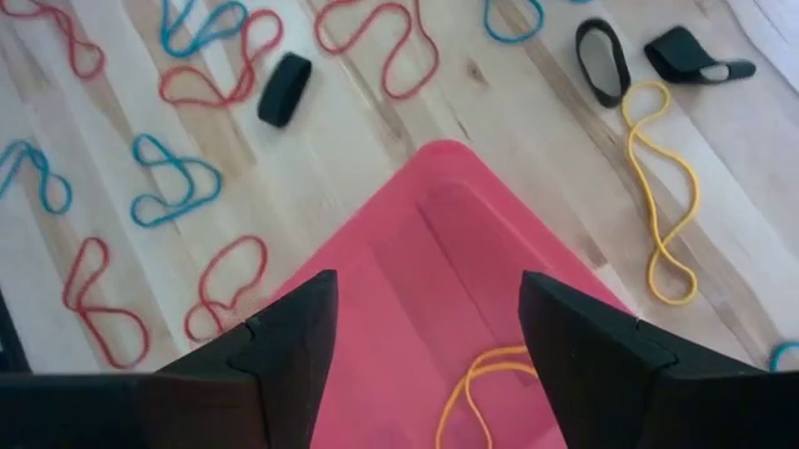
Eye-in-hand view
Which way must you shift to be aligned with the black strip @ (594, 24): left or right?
Hmm, right.
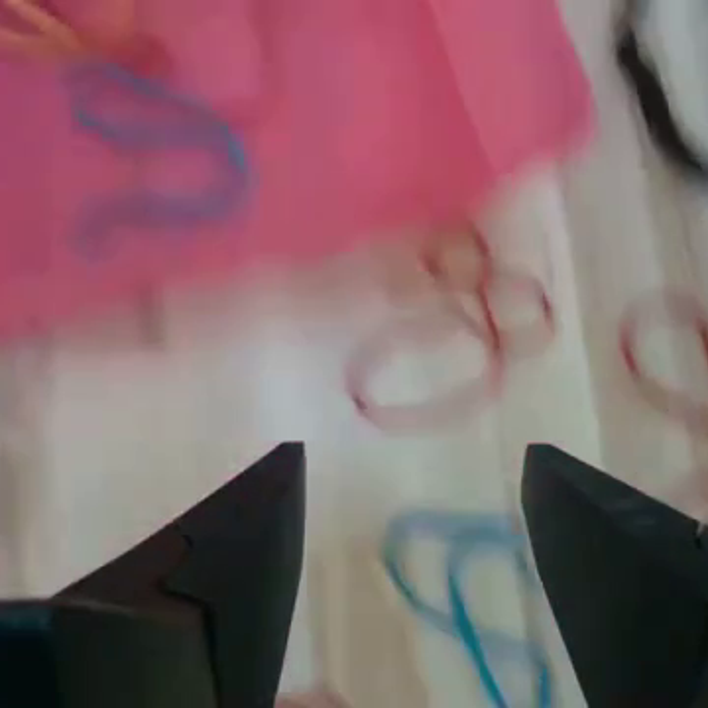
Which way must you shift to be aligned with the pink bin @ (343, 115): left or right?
Hmm, left.
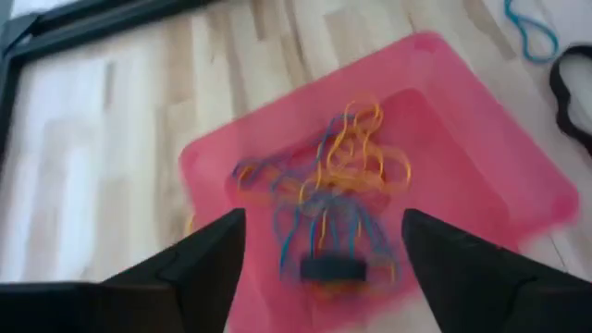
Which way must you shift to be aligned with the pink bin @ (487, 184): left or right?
Hmm, right.
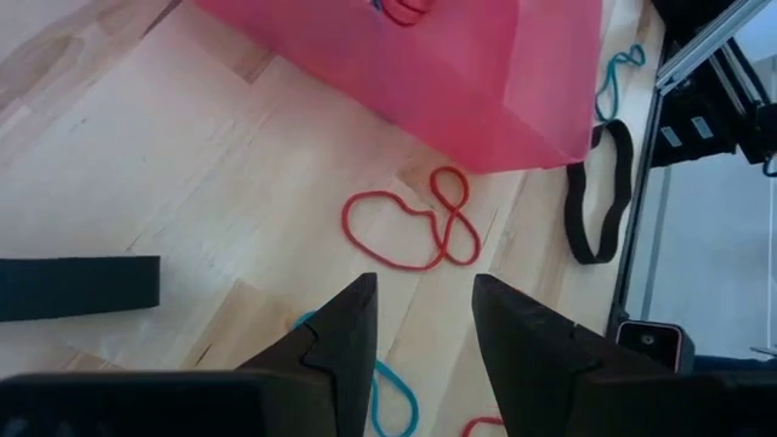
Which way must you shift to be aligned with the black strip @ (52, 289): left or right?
Hmm, left.
